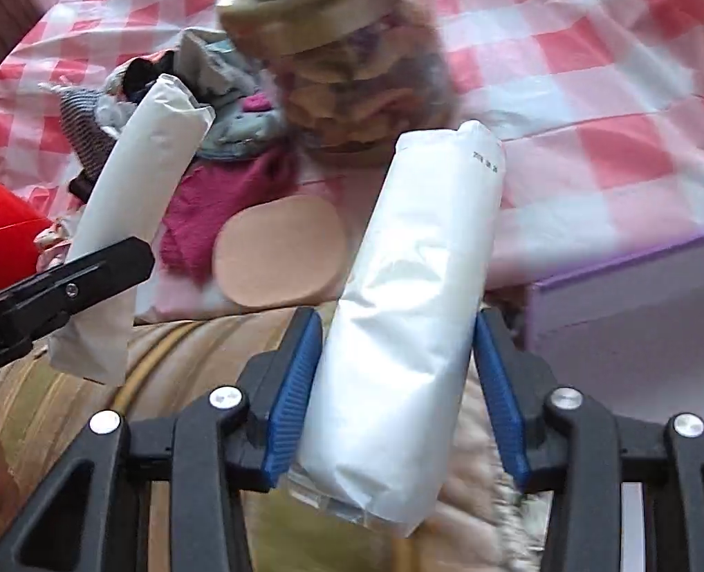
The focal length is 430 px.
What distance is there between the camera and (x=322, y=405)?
0.103 metres

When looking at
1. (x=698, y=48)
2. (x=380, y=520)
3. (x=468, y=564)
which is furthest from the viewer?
(x=698, y=48)

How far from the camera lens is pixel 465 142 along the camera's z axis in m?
0.140

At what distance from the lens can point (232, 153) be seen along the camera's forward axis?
0.318m

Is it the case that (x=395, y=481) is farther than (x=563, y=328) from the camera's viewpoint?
No

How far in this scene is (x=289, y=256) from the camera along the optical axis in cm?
28.2

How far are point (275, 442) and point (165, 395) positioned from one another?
0.468ft

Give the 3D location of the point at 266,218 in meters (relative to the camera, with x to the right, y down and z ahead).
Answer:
(-0.061, -0.047, 0.295)

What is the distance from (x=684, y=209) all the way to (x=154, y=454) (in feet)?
0.921

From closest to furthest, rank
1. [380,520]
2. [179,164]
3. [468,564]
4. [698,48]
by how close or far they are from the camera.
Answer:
[380,520], [468,564], [179,164], [698,48]

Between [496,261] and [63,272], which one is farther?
[496,261]

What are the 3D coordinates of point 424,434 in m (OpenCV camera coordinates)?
(0.017, 0.037, 0.099)

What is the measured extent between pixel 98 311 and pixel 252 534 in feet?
0.337

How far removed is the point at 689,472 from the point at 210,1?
71.3cm

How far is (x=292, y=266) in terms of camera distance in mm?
280

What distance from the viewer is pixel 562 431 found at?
73mm

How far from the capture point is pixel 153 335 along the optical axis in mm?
265

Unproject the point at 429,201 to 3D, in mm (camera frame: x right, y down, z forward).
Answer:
(24, -26, 128)

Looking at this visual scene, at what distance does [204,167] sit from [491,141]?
0.837 ft

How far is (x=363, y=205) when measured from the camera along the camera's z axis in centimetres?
28.5

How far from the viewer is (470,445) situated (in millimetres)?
160

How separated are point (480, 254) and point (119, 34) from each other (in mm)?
678

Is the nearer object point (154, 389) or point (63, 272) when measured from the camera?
point (63, 272)
